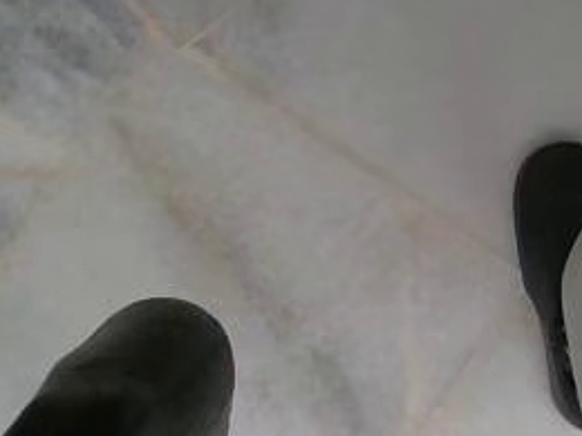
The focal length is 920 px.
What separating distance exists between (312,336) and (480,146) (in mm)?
168

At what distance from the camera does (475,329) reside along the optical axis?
0.587 metres

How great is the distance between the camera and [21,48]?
628mm

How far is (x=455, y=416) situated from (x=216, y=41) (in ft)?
0.950

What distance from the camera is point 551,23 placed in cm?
56.3

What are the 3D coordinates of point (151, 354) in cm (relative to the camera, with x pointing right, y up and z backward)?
(-1.3, -1.3, -8.9)

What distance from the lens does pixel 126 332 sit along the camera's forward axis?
0.306 feet

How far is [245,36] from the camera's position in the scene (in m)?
0.600

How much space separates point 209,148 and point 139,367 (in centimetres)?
53.0

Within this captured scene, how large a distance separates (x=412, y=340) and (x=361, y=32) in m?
0.202

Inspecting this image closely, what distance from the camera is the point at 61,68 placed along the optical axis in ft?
2.049

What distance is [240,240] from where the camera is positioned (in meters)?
0.612

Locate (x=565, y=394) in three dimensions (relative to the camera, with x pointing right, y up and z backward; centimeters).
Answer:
(18.0, -11.7, -57.6)

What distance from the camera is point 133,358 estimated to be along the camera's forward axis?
0.087m

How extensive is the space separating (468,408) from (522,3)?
265 millimetres

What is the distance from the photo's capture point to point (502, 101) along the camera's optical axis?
0.572 meters

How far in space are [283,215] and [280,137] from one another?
0.166 ft

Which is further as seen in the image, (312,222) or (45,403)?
(312,222)

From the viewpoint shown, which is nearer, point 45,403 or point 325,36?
point 45,403

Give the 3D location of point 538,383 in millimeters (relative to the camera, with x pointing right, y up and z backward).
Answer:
(163, -110, -582)
